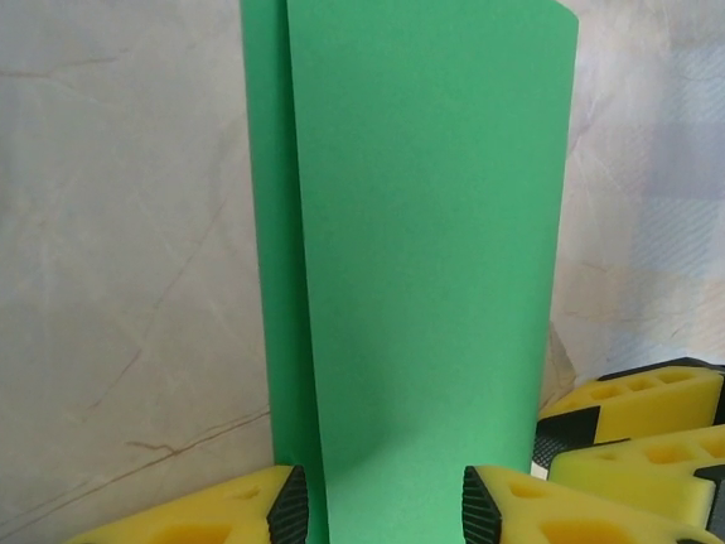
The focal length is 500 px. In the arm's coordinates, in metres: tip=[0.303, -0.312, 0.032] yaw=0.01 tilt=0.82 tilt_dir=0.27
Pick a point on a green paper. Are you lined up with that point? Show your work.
Green paper: pixel (290, 371)
Where the gripper would land if lowered vertically: (343, 467)
Error right in the image ≈ -0.011 m
Error up in the image ≈ 0.023 m
Image right, in the arm's axes = (cos(yaw), sin(yaw)) = (cos(0.01), sin(0.01)) = (1.000, 0.010)
Image up, in the arm's axes = (-sin(yaw), cos(yaw)) = (-0.010, 1.000)
Move = error right × image right + error up × image up = -0.011 × (1.000, 0.010) + 0.023 × (-0.010, 1.000) = (-0.011, 0.023) m
Target = tip + move = (0.303, -0.312) + (-0.011, 0.023) = (0.292, -0.289) m
Length of the move = √((-0.011)² + 0.023²) = 0.025 m
Lined up (within 0.02 m)? 0.025 ≥ 0.02, so no
